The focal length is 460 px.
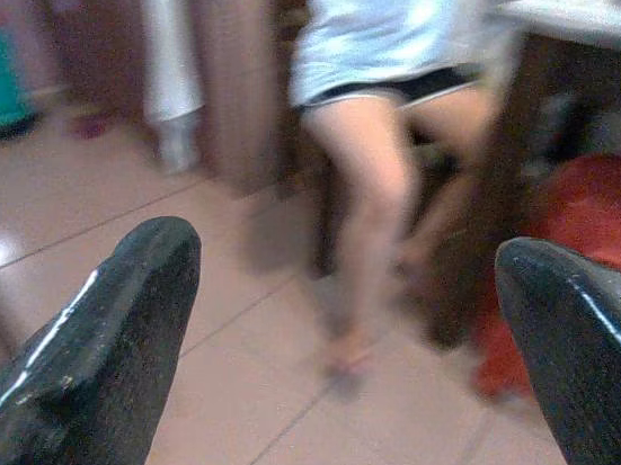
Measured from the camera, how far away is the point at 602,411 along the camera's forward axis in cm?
6.7

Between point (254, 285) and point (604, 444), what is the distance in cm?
107.5

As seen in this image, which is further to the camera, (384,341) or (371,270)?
(384,341)

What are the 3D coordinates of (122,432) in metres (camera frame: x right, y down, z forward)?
(-0.027, 0.029, 0.067)

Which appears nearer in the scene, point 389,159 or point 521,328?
point 521,328

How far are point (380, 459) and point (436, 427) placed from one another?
0.424ft

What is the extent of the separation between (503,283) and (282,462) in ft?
2.70

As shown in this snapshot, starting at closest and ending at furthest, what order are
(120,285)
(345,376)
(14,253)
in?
(120,285), (345,376), (14,253)

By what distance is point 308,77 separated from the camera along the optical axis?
0.91 meters

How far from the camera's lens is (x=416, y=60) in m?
0.90

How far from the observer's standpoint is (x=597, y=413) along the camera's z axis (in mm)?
68

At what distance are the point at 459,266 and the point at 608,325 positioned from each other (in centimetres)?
84.2

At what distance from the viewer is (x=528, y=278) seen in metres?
0.09

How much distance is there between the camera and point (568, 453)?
76 millimetres

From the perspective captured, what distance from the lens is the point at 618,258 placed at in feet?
2.21

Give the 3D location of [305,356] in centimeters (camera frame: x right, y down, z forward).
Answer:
(-1.0, 25.9, 97.2)

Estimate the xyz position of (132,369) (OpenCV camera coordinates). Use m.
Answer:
(-0.026, 0.020, 0.068)

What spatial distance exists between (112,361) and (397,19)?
912 mm

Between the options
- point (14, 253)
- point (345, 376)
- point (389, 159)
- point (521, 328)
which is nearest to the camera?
point (521, 328)

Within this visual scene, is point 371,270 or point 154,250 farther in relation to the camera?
point 371,270

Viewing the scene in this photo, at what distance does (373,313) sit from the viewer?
0.90 meters

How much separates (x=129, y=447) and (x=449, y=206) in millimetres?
1020

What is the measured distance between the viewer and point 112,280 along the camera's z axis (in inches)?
2.81
